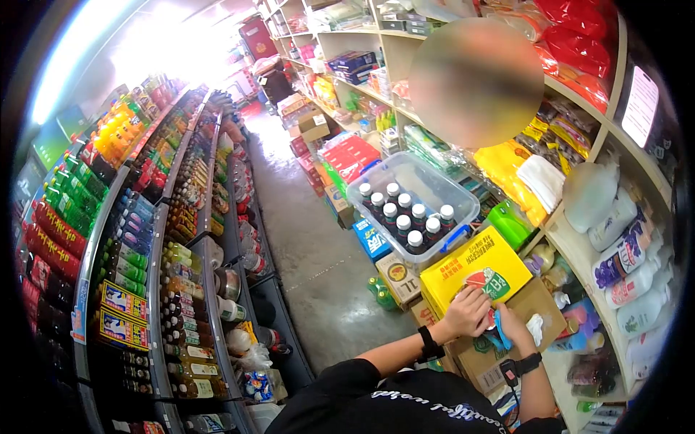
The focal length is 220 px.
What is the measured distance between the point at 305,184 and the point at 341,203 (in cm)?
109.2

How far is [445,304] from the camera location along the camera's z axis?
0.48 metres

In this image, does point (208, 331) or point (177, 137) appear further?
point (177, 137)

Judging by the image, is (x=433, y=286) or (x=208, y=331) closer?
(x=433, y=286)

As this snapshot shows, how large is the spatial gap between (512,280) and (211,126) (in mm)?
2536

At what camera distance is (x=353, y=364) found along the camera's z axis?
404mm

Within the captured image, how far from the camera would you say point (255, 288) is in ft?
4.98

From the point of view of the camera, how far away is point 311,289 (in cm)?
159.2

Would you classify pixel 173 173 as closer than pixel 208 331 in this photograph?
No

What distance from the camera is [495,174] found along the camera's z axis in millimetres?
525

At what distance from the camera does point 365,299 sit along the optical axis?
1.48 metres

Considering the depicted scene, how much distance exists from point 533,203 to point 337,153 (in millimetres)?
952

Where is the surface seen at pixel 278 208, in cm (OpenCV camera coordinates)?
(-70.1, -8.0, 209.0)

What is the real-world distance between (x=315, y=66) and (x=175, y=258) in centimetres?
158.8

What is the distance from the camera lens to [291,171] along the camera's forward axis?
2338mm

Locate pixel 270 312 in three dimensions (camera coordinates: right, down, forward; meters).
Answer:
(-0.569, 0.682, 1.411)

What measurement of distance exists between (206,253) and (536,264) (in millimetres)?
1430

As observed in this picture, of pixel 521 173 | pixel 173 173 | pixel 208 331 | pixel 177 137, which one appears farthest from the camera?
pixel 177 137

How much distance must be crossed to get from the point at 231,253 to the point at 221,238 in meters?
0.18

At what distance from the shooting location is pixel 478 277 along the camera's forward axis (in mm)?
490

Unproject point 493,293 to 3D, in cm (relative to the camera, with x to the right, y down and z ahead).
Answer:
(36.4, 19.6, 45.5)

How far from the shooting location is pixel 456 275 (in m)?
0.52

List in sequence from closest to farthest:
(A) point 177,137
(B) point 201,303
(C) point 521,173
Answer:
(C) point 521,173 → (B) point 201,303 → (A) point 177,137
